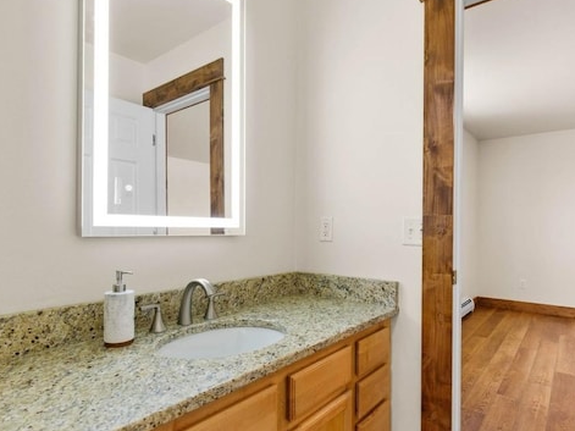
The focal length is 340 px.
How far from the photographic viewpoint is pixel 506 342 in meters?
3.17

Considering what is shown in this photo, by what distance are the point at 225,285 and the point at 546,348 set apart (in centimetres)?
323

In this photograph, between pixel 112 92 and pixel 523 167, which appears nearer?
pixel 112 92

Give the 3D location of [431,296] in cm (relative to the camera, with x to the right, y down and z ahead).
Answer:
(58, 32, 132)

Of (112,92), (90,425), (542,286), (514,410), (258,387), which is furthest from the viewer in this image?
(542,286)

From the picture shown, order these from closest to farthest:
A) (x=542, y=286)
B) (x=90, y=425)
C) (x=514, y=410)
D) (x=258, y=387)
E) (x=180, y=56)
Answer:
(x=90, y=425)
(x=258, y=387)
(x=180, y=56)
(x=514, y=410)
(x=542, y=286)

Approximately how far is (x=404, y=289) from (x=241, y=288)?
0.70 metres

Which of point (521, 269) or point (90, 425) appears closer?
point (90, 425)

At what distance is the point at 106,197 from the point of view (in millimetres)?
1113

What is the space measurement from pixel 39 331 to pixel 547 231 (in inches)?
205

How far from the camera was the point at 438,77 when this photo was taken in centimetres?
133

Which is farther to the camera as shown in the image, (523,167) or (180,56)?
(523,167)

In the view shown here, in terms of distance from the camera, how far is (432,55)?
1.34 metres

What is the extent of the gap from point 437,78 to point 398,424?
1441 mm

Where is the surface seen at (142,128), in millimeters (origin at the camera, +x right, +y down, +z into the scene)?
(-494, -298, 1240)

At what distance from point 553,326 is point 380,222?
361 centimetres

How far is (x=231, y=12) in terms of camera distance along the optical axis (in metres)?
1.52

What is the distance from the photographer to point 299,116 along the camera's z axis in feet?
5.95

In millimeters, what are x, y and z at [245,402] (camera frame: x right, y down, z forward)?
(-96, 449, 827)

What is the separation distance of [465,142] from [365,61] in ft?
11.3

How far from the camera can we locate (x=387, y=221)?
1.48 metres

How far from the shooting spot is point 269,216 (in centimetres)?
167

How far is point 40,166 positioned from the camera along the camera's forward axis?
3.28 ft
